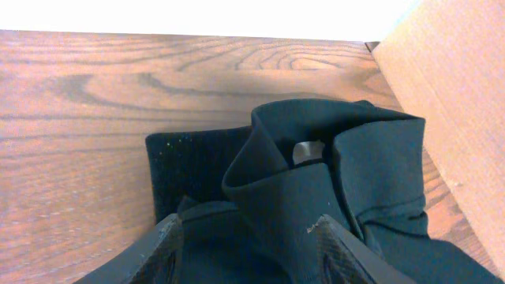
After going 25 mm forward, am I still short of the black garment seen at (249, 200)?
Yes.

